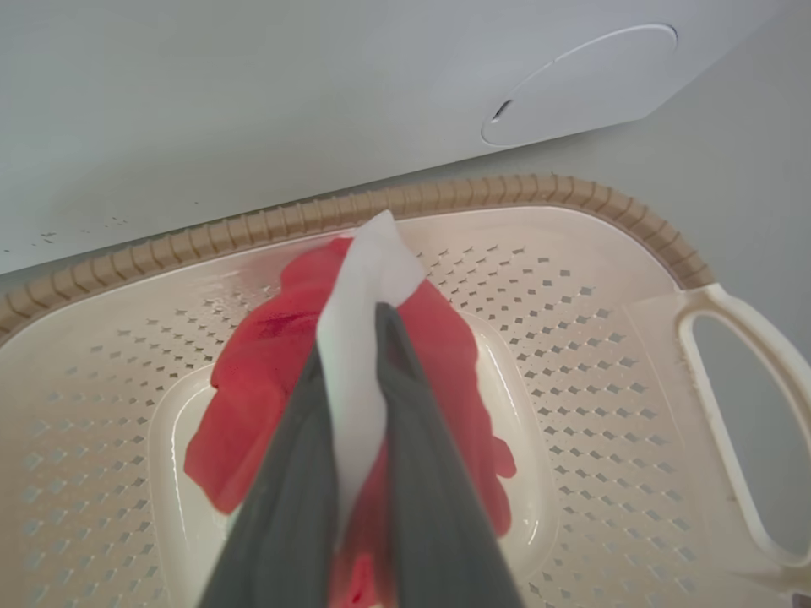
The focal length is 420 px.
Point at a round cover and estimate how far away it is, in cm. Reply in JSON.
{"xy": [576, 85], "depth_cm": 25.2}
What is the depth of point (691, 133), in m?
0.361
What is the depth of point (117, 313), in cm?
18.3
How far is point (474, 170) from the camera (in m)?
0.330
